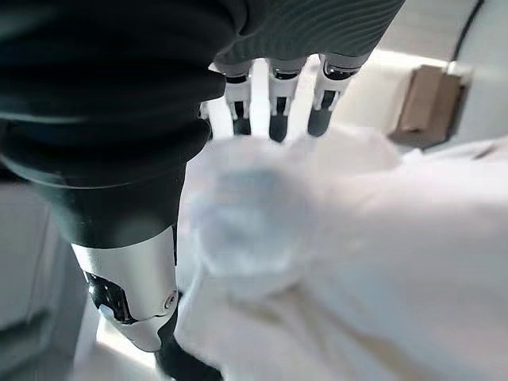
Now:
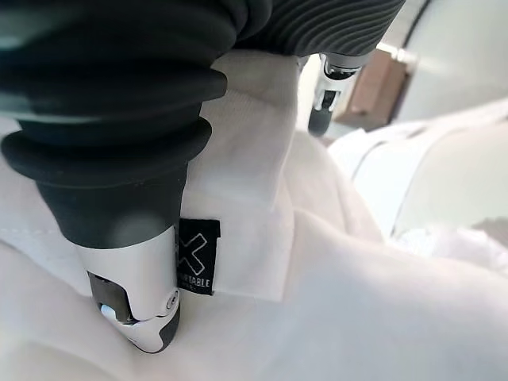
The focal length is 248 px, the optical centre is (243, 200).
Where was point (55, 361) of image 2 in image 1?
out of view
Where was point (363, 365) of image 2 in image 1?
out of view
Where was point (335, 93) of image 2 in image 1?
on the gripper
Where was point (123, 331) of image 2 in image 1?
on the gripper
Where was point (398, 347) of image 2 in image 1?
out of view
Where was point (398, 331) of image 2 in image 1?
out of view
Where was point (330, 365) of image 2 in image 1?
out of view
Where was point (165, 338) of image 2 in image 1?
on the gripper
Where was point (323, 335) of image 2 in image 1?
out of view
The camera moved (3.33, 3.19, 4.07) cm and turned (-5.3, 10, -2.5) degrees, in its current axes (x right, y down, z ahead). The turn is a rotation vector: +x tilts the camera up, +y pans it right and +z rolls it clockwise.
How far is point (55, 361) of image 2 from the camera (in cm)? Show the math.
In image 1: out of view, so can't triangulate
Depth ~ 8.3 cm
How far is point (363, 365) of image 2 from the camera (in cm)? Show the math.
In image 1: out of view, so can't triangulate
Depth ~ 8.6 cm
